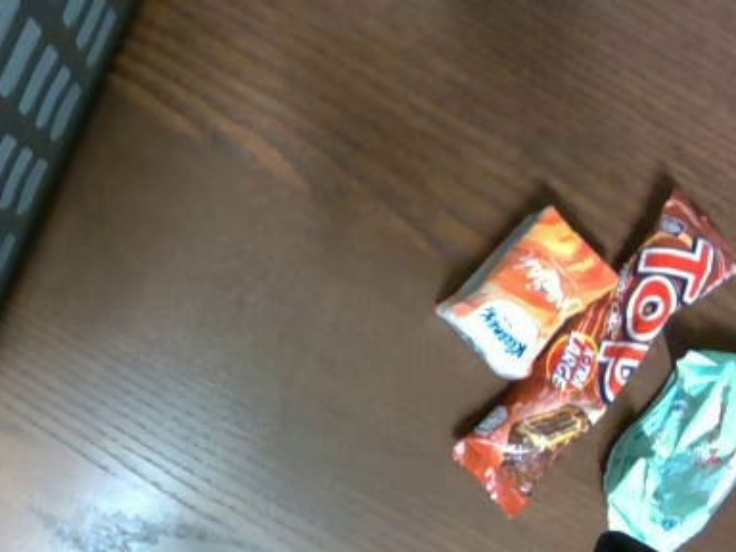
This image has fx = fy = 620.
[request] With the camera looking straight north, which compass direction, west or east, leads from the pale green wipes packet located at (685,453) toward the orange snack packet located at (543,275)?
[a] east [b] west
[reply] b
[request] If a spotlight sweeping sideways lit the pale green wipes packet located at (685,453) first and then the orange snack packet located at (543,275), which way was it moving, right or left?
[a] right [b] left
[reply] b
